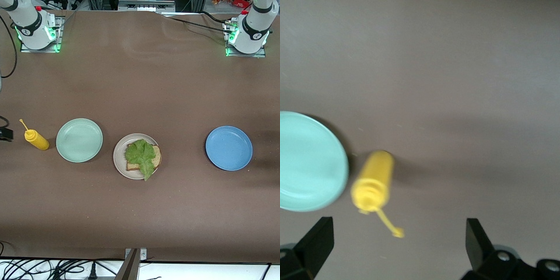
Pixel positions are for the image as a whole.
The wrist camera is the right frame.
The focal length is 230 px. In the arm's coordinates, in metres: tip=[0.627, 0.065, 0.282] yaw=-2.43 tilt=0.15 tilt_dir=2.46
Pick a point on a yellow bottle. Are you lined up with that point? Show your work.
Yellow bottle: pixel (373, 180)
Spot straight below the gripper: (405, 134)
Error right in the picture ≈ -0.044 m
Error up in the picture ≈ -0.033 m
Picture right, in the arm's axes = (cos(yaw), sin(yaw)) = (cos(-2.43), sin(-2.43)) = (-0.757, -0.653)
Picture up, in the arm's axes = (-sin(yaw), cos(yaw)) = (0.653, -0.757)
Move = error right * picture right + error up * picture up = -0.044 * (-0.757, -0.653) + (-0.033) * (0.653, -0.757) = (0.012, 0.054) m
Goal = tip + move = (0.627, 0.065) + (0.012, 0.054) = (0.639, 0.119) m
Length of the move = sqrt(0.012^2 + 0.054^2) = 0.055 m
Lined up (within 0.02 m)? 0.055 >= 0.02, so no
